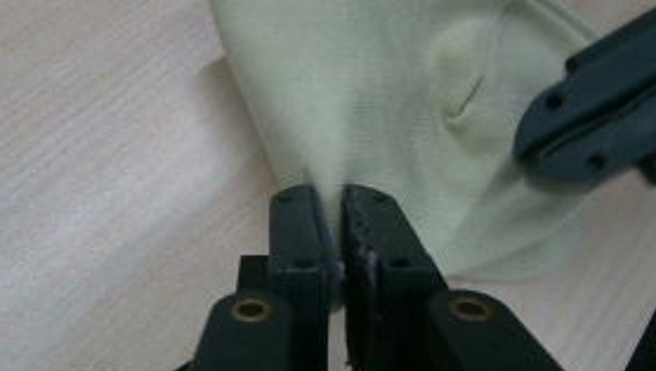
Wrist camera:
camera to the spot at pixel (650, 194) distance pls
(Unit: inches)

6.3

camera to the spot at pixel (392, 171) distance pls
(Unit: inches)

4.6

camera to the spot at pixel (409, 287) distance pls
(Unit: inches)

2.7

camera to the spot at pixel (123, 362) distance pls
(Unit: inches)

4.1

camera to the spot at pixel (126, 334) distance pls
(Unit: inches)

4.2

